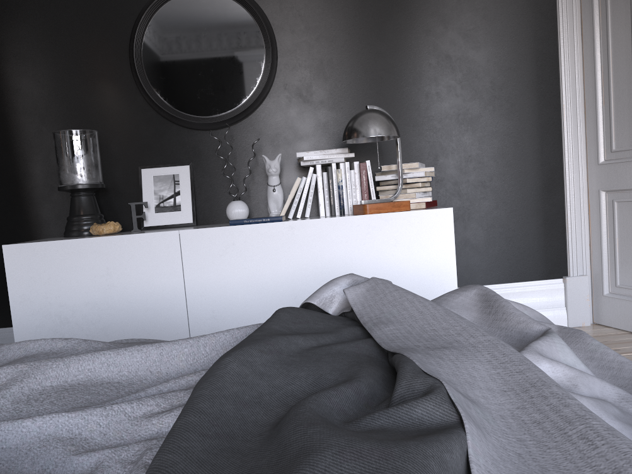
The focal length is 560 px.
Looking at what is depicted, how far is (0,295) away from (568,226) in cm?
373

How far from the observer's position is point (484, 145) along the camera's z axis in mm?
3663

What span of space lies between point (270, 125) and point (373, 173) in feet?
2.39

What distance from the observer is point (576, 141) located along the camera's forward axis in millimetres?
3680

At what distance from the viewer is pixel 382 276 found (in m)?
3.03

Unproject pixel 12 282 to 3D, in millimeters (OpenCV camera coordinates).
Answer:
(-1603, 241, 2946)

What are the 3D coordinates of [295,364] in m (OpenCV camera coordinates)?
(-0.03, 0.21, 0.93)

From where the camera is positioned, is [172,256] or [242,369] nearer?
[242,369]

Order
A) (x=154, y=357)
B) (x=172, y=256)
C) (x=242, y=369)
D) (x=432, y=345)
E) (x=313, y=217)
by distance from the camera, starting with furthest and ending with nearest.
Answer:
(x=313, y=217)
(x=172, y=256)
(x=154, y=357)
(x=432, y=345)
(x=242, y=369)

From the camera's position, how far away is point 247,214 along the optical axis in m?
3.29

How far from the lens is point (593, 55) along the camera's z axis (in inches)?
140

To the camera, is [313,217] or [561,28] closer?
[313,217]

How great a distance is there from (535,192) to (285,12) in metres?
2.00

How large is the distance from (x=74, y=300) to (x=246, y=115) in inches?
59.6

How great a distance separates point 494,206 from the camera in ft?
12.1

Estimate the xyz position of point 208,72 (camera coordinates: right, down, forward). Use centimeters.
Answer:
(-68, -103, 353)

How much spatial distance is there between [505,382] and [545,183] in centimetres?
318

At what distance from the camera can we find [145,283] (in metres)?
2.97

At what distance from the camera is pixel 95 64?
3527 mm

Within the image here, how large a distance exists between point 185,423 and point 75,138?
3001 mm

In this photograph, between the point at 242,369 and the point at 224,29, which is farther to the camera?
the point at 224,29

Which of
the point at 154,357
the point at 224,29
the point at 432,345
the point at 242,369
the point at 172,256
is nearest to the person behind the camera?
the point at 242,369

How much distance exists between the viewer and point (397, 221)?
301cm
